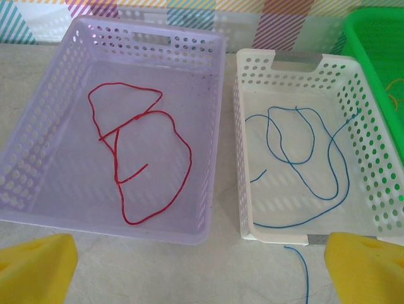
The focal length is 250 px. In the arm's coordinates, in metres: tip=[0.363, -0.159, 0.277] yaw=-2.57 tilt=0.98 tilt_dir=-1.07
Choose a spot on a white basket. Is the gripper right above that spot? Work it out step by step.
White basket: pixel (243, 158)
Where the gripper would land: (179, 281)
Gap right in the image ≈ 0.074 m
Gap up in the image ≈ 0.131 m
Image right, in the arm's axes = (cos(yaw), sin(yaw)) = (cos(-2.57), sin(-2.57)) = (-0.841, -0.541)
Image up, in the arm's axes = (-sin(yaw), cos(yaw)) = (0.541, -0.841)
Move = gap right × image right + gap up × image up = 0.074 × (-0.841, -0.541) + 0.131 × (0.541, -0.841) = (0.009, -0.150) m
Goal = tip + move = (0.363, -0.159) + (0.009, -0.150) = (0.372, -0.309) m
Length of the move = √(0.009² + (-0.150)²) = 0.150 m
Lined up (within 0.02 m)? 0.150 ≥ 0.02, so no
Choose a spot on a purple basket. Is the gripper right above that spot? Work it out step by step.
Purple basket: pixel (38, 158)
Where the gripper would land: (179, 281)
Gap right in the image ≈ -0.204 m
Gap up in the image ≈ 0.154 m
Image right, in the arm's axes = (cos(yaw), sin(yaw)) = (cos(-2.57), sin(-2.57)) = (-0.841, -0.541)
Image up, in the arm's axes = (-sin(yaw), cos(yaw)) = (0.541, -0.841)
Move = gap right × image right + gap up × image up = -0.204 × (-0.841, -0.541) + 0.154 × (0.541, -0.841) = (0.255, -0.019) m
Goal = tip + move = (0.363, -0.159) + (0.255, -0.019) = (0.618, -0.178) m
Length of the move = √(0.255² + (-0.019)²) = 0.256 m
Lined up (within 0.02 m)? 0.256 ≥ 0.02, so no
